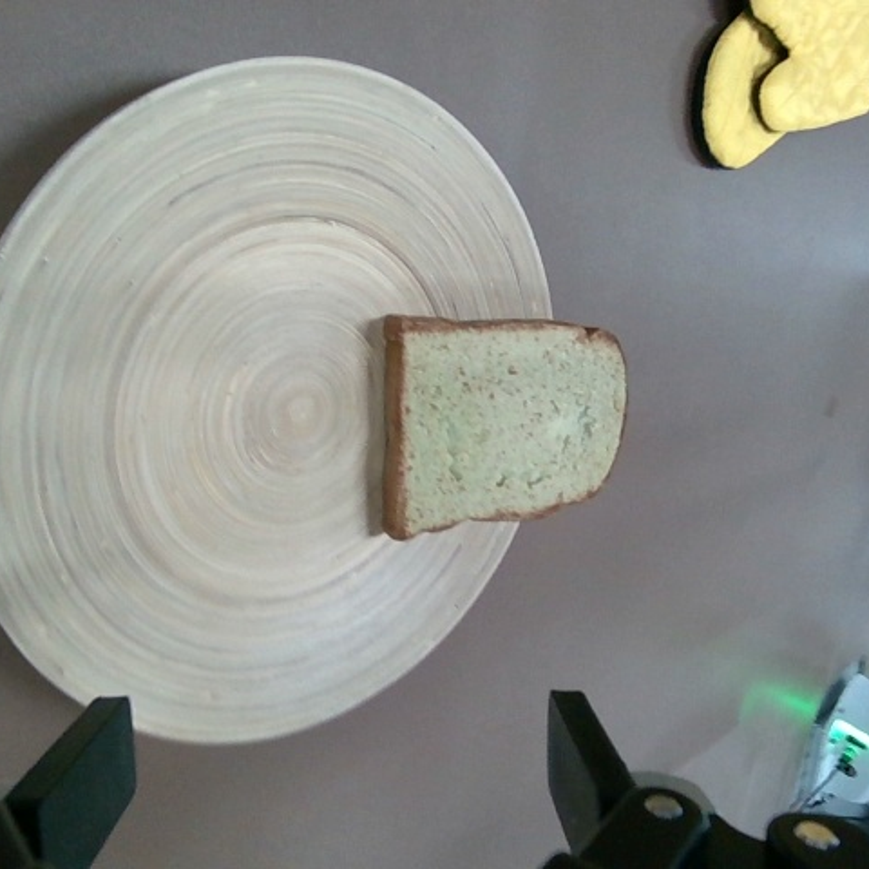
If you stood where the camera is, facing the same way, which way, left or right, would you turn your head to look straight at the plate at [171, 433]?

Left

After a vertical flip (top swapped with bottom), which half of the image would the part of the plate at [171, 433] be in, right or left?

Left

